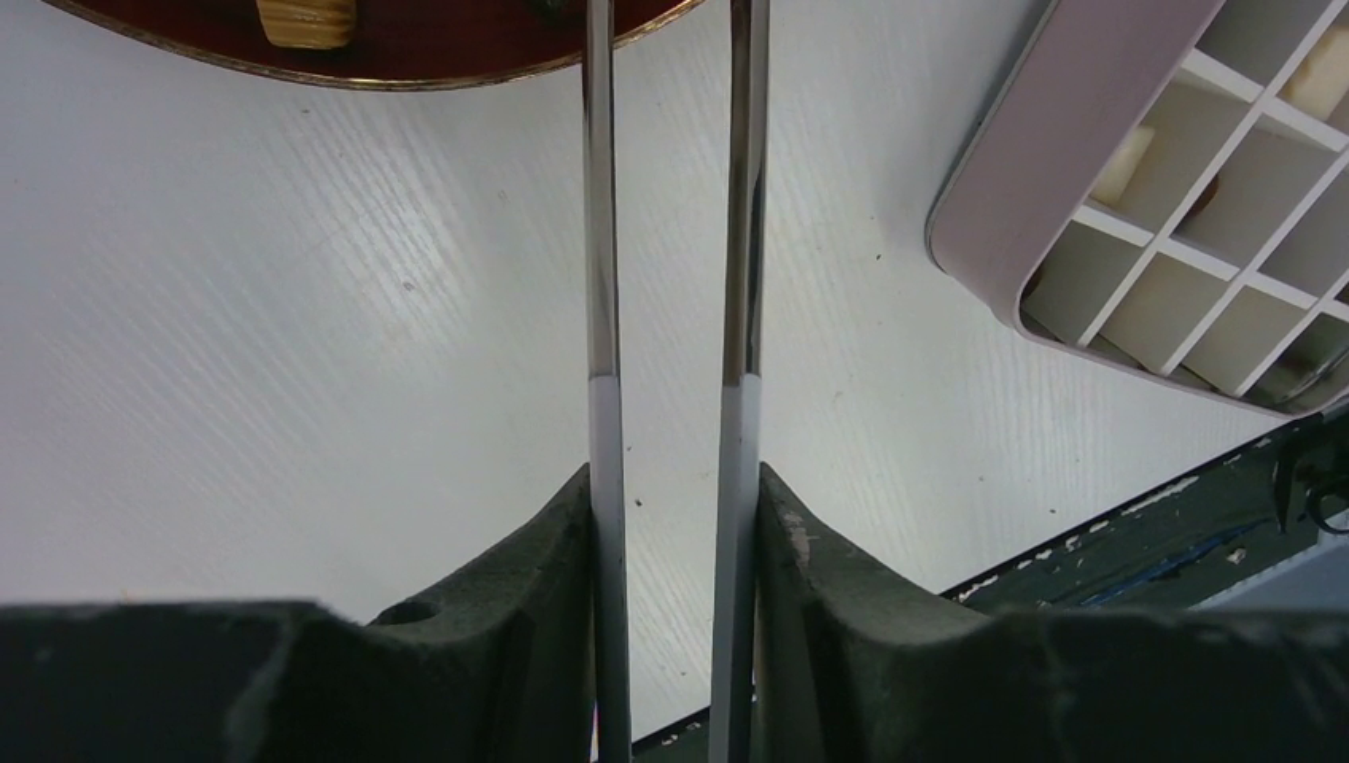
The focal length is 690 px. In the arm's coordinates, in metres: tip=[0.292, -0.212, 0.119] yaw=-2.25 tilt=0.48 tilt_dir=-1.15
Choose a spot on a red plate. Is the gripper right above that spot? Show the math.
Red plate: at (428, 43)
Going straight down, the gripper lands at: (607, 303)
Gap right in the image ≈ -0.046 m
Gap up in the image ≈ 0.084 m
Image right, in the arm's axes = (cos(yaw), sin(yaw)) = (cos(-2.25), sin(-2.25)) = (-0.628, -0.778)
Image up, in the arm's axes = (-sin(yaw), cos(yaw)) = (0.778, -0.628)
Move = gap right × image right + gap up × image up = -0.046 × (-0.628, -0.778) + 0.084 × (0.778, -0.628) = (0.094, -0.017) m
Target = tip + move = (0.292, -0.212) + (0.094, -0.017) = (0.386, -0.229) m
Distance to move = √(0.094² + (-0.017)²) = 0.096 m
Lined up (within 0.02 m)? 0.096 ≥ 0.02, so no
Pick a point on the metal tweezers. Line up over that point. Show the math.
Metal tweezers: at (737, 476)
Going straight down, the gripper lands at: (607, 303)
Gap right in the image ≈ 0.004 m
Gap up in the image ≈ 0.019 m (measured in the arm's xy plane; from this camera angle, the point appears below the landing spot)
Image right, in the arm's axes = (cos(yaw), sin(yaw)) = (cos(-2.25), sin(-2.25)) = (-0.628, -0.778)
Image up, in the arm's axes = (-sin(yaw), cos(yaw)) = (0.778, -0.628)
Move = gap right × image right + gap up × image up = 0.004 × (-0.628, -0.778) + 0.019 × (0.778, -0.628) = (0.012, -0.015) m
Target = tip + move = (0.292, -0.212) + (0.012, -0.015) = (0.304, -0.227) m
Distance to move = √(0.012² + (-0.015)²) = 0.019 m
Lined up already (within 0.02 m)? 0.019 < 0.02, so yes
